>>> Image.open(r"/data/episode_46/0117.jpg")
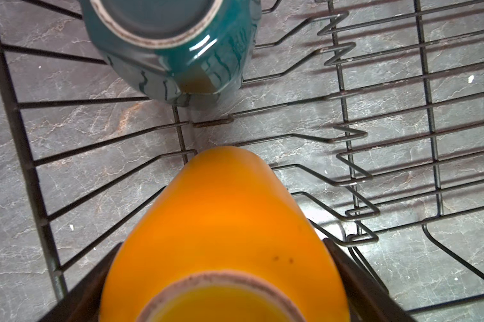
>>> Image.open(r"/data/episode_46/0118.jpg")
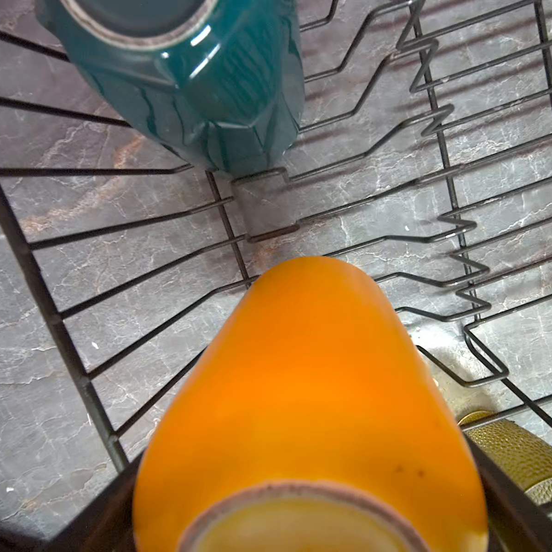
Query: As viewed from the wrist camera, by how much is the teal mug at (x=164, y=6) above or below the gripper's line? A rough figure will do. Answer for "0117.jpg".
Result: up by 9 cm
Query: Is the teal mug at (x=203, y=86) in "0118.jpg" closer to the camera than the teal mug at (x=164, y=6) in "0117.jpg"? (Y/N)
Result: N
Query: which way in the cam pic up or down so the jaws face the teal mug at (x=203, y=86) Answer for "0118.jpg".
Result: up
